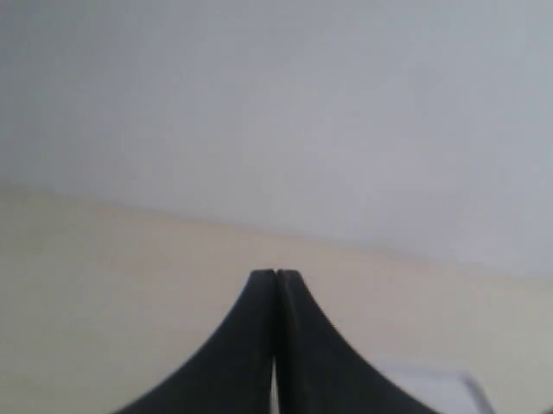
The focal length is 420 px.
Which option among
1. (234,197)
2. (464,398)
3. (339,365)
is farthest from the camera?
(234,197)

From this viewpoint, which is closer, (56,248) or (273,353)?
(273,353)

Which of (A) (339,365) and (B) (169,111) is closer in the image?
(A) (339,365)

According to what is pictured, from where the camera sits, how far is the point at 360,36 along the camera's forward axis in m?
0.577

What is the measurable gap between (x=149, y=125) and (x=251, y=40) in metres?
0.197

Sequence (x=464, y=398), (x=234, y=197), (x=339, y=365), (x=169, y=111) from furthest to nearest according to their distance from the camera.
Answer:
(x=234, y=197)
(x=169, y=111)
(x=464, y=398)
(x=339, y=365)

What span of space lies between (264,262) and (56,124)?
1.215 feet

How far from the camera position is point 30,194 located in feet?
2.196

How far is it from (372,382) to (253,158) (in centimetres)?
61.0

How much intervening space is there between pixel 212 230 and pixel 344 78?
1.055 ft

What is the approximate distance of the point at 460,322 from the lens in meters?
0.657

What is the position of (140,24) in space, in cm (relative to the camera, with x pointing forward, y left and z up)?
(55.8, 17.5, 21.3)

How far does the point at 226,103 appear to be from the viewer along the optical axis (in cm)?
61.9

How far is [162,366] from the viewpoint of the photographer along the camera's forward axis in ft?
1.519

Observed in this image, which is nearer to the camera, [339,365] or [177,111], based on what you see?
[339,365]

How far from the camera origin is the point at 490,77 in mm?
615

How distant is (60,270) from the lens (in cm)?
54.8

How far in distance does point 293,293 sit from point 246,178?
0.594m

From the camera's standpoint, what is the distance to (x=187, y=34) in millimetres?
565

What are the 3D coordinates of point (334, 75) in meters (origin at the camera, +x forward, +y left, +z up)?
(0.604, -0.085, 0.160)

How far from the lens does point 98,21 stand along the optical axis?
555 millimetres

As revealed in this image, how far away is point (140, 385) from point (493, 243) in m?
0.648

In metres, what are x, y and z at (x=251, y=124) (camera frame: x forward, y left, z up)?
(0.639, 0.035, 0.095)
